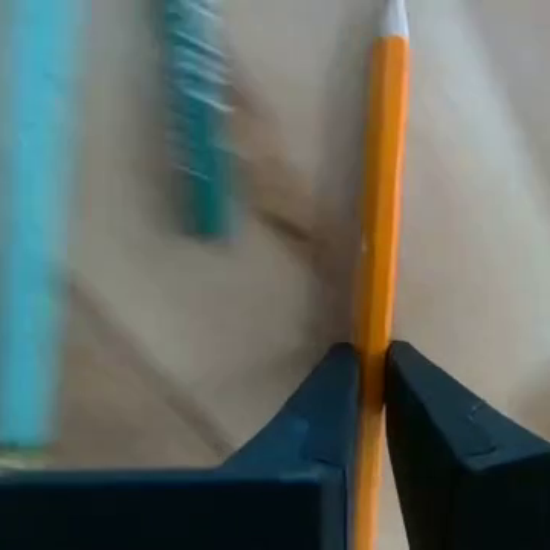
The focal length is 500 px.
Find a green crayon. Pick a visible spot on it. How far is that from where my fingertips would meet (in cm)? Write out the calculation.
Where the fingertips would meet: pixel (369, 360), depth ≈ 10.9 cm
Green crayon: pixel (197, 138), depth ≈ 9.1 cm
Ahead = object depth - fingertip depth = 9.1 - 10.9 = -1.8 cm
Right of the fingertips ≈ -3.3 cm
Down from the fingertips ≈ -4.4 cm
Total distance = sqrt(ahead^2 + right^2 + down^2) = sqrt((-1.8)^2 + (-3.3)^2 + (-4.4)^2) = 5.8 cm
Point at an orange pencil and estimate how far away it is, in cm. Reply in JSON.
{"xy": [381, 182], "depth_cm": 9.7}
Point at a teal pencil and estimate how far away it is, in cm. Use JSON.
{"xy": [29, 229], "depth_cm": 9.0}
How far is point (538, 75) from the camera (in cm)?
10.3
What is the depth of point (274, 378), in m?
0.109
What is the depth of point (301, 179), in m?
0.099
